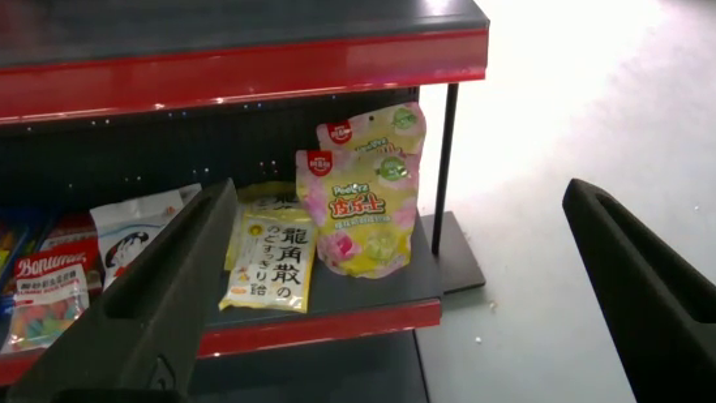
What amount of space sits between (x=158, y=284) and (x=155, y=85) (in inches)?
11.18

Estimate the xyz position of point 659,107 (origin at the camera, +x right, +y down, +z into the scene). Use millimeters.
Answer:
(1254, -390, 1770)

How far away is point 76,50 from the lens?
0.333 metres

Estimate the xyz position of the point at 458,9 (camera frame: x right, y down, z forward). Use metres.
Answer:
(0.083, -0.156, 0.353)

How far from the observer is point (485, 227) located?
4.539 feet

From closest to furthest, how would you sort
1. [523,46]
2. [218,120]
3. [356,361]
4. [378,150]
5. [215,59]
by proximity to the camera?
[215,59], [378,150], [218,120], [356,361], [523,46]

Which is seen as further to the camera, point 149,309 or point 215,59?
point 215,59

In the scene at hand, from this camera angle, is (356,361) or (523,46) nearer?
(356,361)

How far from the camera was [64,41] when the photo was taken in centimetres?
34.9

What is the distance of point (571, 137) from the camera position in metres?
1.663

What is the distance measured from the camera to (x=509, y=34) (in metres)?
2.131

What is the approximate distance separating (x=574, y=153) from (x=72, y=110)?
1646mm

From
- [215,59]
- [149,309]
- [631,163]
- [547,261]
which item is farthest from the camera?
[631,163]

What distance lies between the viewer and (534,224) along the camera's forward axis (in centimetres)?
138.3

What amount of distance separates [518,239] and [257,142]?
0.915 meters

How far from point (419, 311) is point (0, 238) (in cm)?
70.1

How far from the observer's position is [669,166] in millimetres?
1554

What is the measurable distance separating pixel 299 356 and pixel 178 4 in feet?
2.696

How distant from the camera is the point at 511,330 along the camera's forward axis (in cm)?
113.9

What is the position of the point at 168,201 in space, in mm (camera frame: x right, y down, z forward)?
(-321, 1, 742)

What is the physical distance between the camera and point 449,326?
1.156 meters

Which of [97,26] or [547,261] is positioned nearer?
[97,26]

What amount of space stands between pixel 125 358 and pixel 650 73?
2361mm
